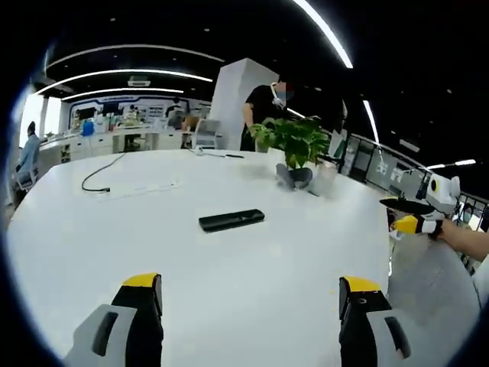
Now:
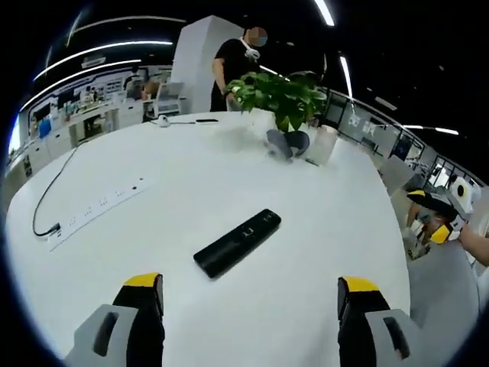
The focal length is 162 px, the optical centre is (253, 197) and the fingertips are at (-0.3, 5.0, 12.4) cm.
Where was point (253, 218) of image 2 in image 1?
[245, 211]
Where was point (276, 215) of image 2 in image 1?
[262, 214]
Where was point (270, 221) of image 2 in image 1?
[257, 216]
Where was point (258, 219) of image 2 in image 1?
[249, 213]
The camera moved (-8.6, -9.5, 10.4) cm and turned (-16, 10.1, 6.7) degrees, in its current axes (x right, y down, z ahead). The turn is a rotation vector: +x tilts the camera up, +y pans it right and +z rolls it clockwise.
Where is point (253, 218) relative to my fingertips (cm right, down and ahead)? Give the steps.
Same point in image 1: (245, 211)
Lens distortion: small
With the camera's turn undone = (245, 211) rotated by (16, -10.1, -6.7) degrees = (214, 168)
Disparity in y = 168 - 218 = -50 px
Pixels from centre = 168 - 197 = -29 px
Depth = (focal length · move down - pixels from centre · move ahead) / disparity = (162 · (-9.5) - (-29) · 10.4) / (-50) = (-1539 - (-301.6)) / (-50) = -1237.4 / (-50) = 24.7 cm
Right of the camera = (x - centre x) · depth / focal length = (253 - 253) · 24.7 / 162 = 0.0 cm
Down from the camera = (y - centre y) · depth / focal length = (218 - 197) · 24.7 / 162 = 3.2 cm
From the fingertips = (right, down, depth) - fingertips = (0.0, 3.2, 24.7) - (-0.3, 5.0, 12.4) = (0.3, -1.8, 12.3) cm
Would closing now pinch that exact spot? no
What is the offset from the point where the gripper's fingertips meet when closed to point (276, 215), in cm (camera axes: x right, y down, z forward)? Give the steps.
Same point in image 1: (262, 214)
Lens distortion: small
With the camera's turn undone = (262, 214) rotated by (16, -10.1, -6.7) degrees = (232, 169)
Disparity in y = 169 - 215 = -46 px
Pixels from centre = 169 - 197 = -28 px
Depth = (focal length · move down - pixels from centre · move ahead) / disparity = (162 · (-9.5) - (-28) · 10.4) / (-46) = (-1539 - (-291.2)) / (-46) = -1247.8 / (-46) = 27.1 cm
Right of the camera ≈ 3.8 cm
Down from the camera ≈ 3.2 cm
From the fingertips = (right, down, depth) - fingertips = (3.8, 3.2, 27.1) - (-0.3, 5.0, 12.4) = (4.1, -1.8, 14.7) cm
Would closing now pinch that exact spot? no
